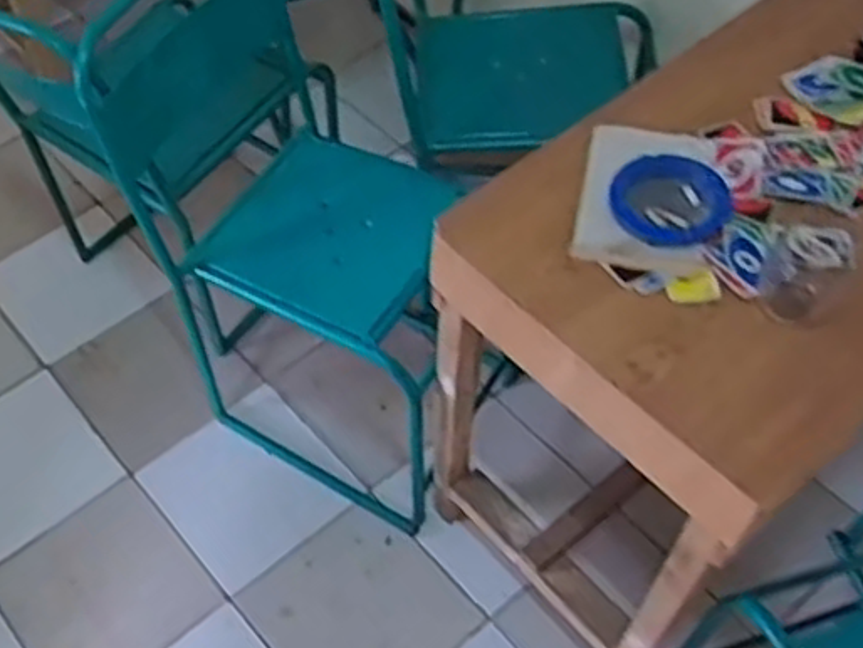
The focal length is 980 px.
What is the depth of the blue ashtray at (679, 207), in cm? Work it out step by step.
Edges: (608, 201), (733, 201)
True size ≈ 14.1 cm
Size in pixels = 733 − 608 = 125 px
Depth = focal length × true size / size in pixels = 980 × 14.1 / 125 = 110.5 cm
